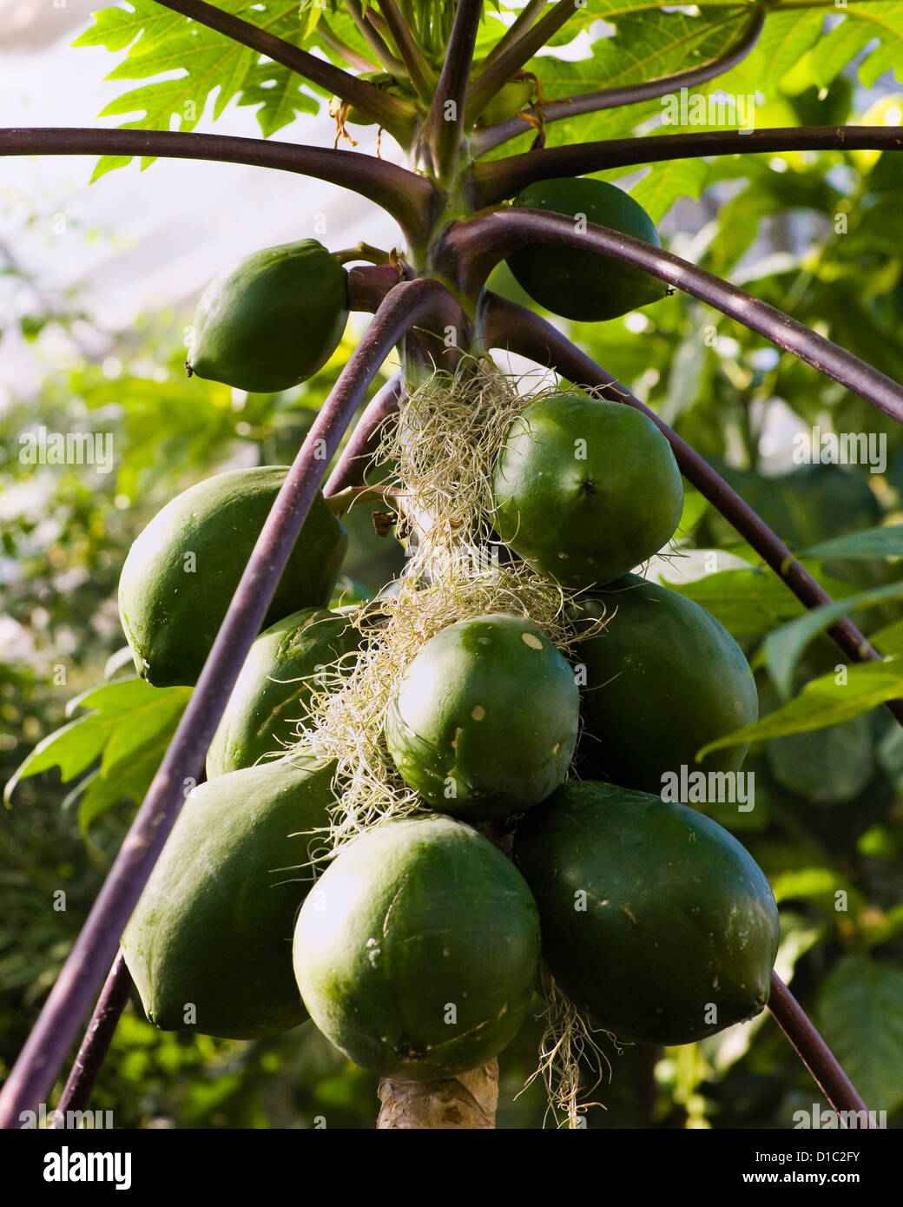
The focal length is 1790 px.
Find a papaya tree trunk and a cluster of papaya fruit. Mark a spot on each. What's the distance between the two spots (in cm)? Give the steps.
Papaya tree trunk: pixel (441, 1101), depth: about 99.6 cm
Cluster of papaya fruit: pixel (453, 733), depth: about 96.9 cm
Offset across the image: about 20.7 cm
Depth offset = 99.6 - 96.9 = 2.7 cm
Total distance = sqrt(offset across the image^2 + depth offset^2) = sqrt(20.7^2 + 2.7^2) = 20.9 cm
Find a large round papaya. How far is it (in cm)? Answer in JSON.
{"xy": [231, 903], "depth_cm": 101.0}
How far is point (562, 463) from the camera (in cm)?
103.6
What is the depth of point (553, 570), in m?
1.07
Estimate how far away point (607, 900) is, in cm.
97.7
